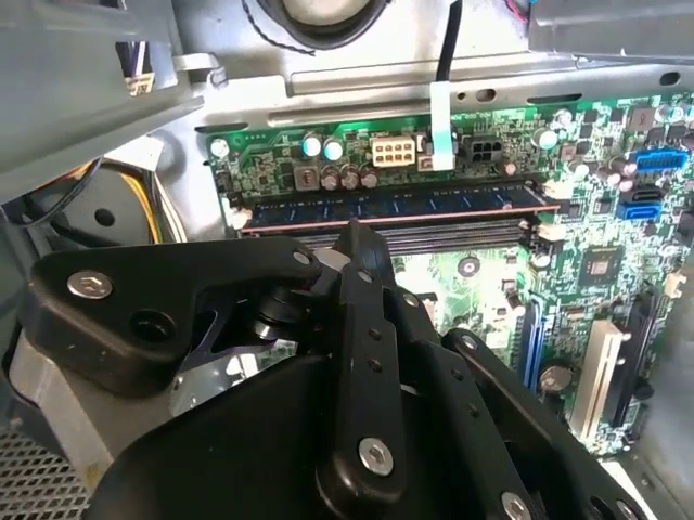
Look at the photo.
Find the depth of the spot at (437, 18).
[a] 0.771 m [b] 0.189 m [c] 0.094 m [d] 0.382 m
b
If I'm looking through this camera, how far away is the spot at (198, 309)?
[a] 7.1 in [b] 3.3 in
b
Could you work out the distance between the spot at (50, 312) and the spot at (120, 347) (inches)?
0.5 in
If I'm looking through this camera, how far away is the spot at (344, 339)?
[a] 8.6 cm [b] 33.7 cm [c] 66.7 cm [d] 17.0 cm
a
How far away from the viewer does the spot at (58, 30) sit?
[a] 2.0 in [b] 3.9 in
b
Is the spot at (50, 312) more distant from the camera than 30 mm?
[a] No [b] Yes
b
